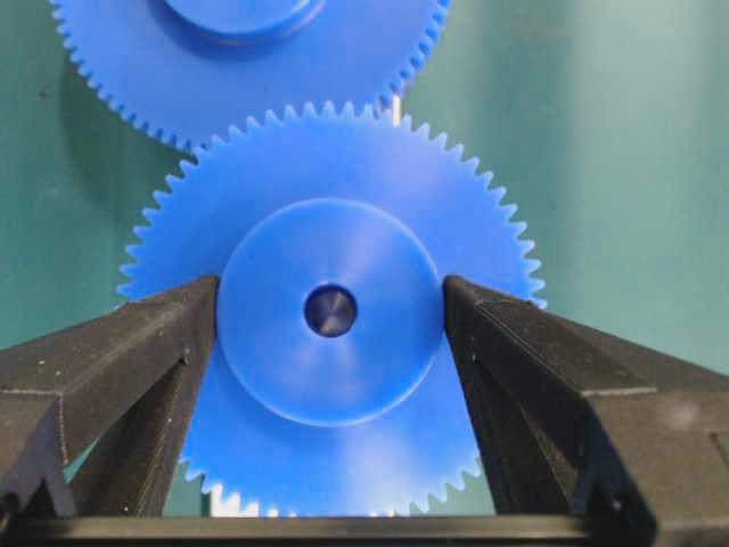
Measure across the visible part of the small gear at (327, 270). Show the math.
Physical size ≈ 9.5 cm
Edges: (269, 112), (412, 501)
Apparent size = √((412 − 269)² + (501 − 112)²) = 414 px
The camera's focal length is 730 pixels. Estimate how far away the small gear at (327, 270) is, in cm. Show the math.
Distance = focal length × physical size / apparent size = 730 × 9.5 / 414 = 16.8 cm
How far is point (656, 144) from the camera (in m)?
0.227
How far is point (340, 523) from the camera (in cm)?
7.5
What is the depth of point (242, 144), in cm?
16.6
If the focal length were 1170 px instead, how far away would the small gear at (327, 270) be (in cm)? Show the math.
Distance = focal length × physical size / apparent size = 1170 × 9.5 / 414 = 26.8 cm
